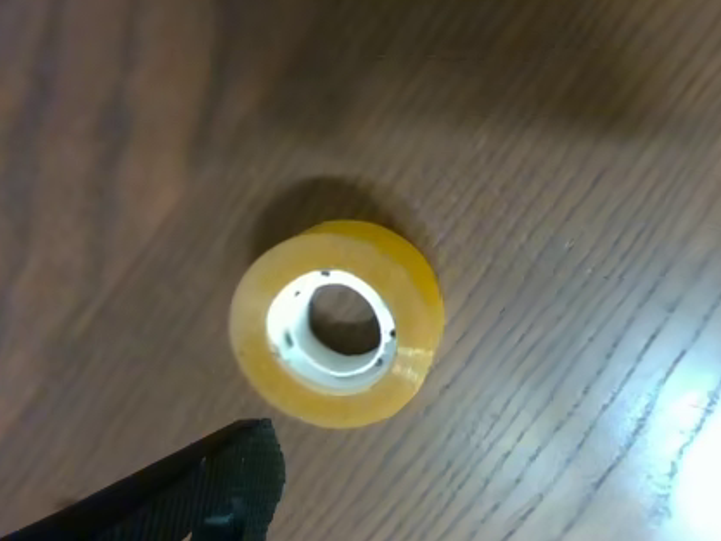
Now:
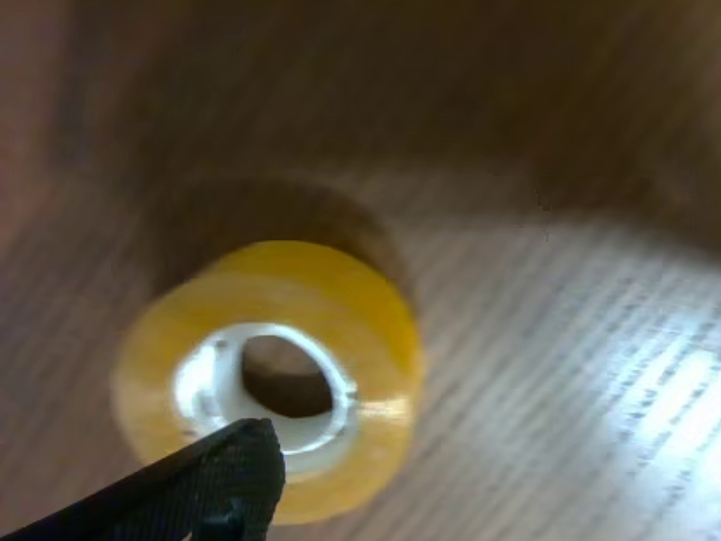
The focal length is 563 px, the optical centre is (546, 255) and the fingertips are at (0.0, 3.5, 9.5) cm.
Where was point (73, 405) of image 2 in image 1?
[189, 343]
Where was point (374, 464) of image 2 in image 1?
[407, 382]
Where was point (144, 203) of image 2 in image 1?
[247, 197]
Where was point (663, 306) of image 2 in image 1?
[620, 266]
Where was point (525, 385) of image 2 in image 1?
[520, 330]
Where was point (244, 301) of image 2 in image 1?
[317, 254]
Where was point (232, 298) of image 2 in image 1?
[308, 252]
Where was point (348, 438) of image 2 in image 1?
[387, 364]
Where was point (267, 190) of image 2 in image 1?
[332, 186]
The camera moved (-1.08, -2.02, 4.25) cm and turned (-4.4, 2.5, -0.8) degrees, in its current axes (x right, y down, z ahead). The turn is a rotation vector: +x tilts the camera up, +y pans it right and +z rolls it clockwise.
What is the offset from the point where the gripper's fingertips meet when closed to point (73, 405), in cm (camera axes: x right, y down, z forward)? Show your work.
Match in image 1: (189, 343)
Lens distortion: small
Corrected for the turn = (189, 343) rotated by (4.4, -2.5, 0.8) degrees = (156, 296)
Parallax in y = 296 − 405 = -109 px
Pixels from centre = 296 − 255 = 41 px
Depth = (focal length × move down − pixels from centre × move ahead) ÷ parallax = (563 × (-2.02) − 41 × 4.25) ÷ (-109) = (-1137.26 − 174.25) ÷ (-109) = -1311.51 ÷ (-109) = 12.0 cm
Right of the camera = (x − centre x) × depth ÷ focal length = (73 − 546) × 12.0 ÷ 563 = -10.1 cm
Down from the camera = (y − centre y) × depth ÷ focal length = (405 − 255) × 12.0 ÷ 563 = 3.2 cm
From the fingertips = (right, down, depth) − fingertips = (-10.1, 3.2, 12.0) − (0.0, 3.5, 9.5) = (-10.1, -0.3, 2.5) cm
If I closed now, would that point be between the fingertips? no
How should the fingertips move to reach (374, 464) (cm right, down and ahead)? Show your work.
Match in image 1: (407, 382)
Lens distortion: small
Corrected for the turn = (407, 382) rotated by (4.4, -2.5, 0.8) degrees = (381, 336)
Parallax in y = 336 − 464 = -128 px
Pixels from centre = 336 − 255 = 81 px
Depth = (focal length × move down − pixels from centre × move ahead) ÷ parallax = (563 × (-2.02) − 81 × 4.25) ÷ (-128) = (-1137.26 − 344.25) ÷ (-128) = -1481.51 ÷ (-128) = 11.6 cm
Right of the camera = (x − centre x) × depth ÷ focal length = (374 − 546) × 11.6 ÷ 563 = -3.5 cm
Down from the camera = (y − centre y) × depth ÷ focal length = (464 − 255) × 11.6 ÷ 563 = 4.3 cm
From the fingertips = (right, down, depth) − fingertips = (-3.5, 4.3, 11.6) − (0.0, 3.5, 9.5) = (-3.5, 0.8, 2.1) cm
If I closed now, would that point be between the fingertips? no
